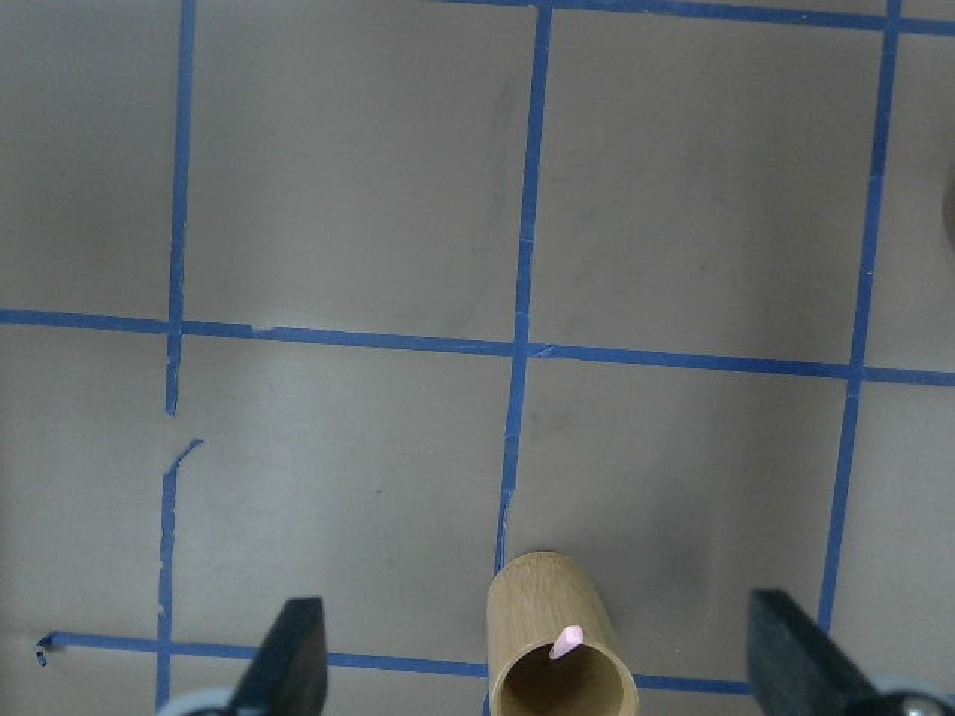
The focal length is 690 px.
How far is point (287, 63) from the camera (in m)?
0.474
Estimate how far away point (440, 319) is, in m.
0.489
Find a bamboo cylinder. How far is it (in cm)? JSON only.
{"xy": [542, 592], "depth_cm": 43.4}
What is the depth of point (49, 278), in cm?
49.0
